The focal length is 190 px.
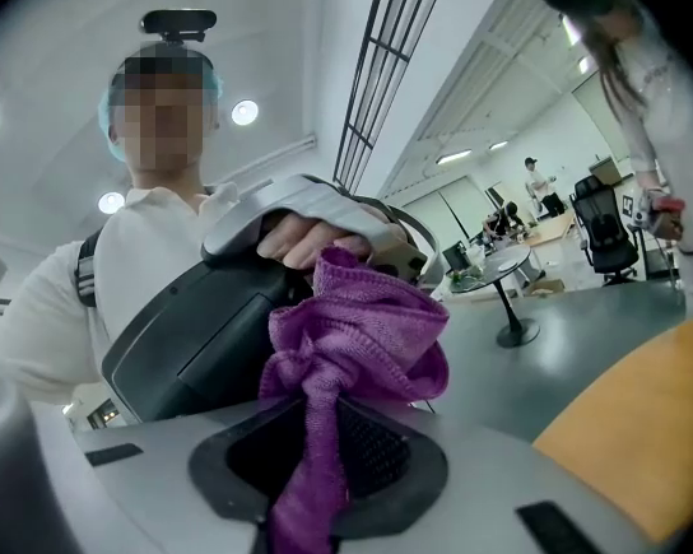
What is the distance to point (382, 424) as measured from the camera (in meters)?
0.07

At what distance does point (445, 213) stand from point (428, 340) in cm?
532.0

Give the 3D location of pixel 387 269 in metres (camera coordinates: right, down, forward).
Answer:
(0.026, -0.005, 0.121)

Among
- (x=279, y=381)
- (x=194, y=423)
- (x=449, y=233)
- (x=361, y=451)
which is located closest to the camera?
(x=194, y=423)

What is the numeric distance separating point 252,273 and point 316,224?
48 millimetres

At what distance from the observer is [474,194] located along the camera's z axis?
4.64 m

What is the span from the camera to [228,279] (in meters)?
0.10

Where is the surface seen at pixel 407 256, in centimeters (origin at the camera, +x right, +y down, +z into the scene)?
(3.8, -1.3, 12.1)

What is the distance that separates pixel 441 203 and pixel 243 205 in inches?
214.53

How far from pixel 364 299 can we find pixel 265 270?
62 millimetres

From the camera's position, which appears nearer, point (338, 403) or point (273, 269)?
point (338, 403)

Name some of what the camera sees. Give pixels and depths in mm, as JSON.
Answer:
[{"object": "cloth", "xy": [359, 331], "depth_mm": 102}]

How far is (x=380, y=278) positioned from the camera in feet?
0.34

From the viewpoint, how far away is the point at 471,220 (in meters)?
4.49

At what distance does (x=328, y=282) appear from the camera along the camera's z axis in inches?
4.07

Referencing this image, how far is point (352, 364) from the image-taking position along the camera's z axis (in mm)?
100

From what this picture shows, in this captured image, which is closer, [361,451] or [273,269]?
[361,451]

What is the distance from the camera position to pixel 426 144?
9.127ft
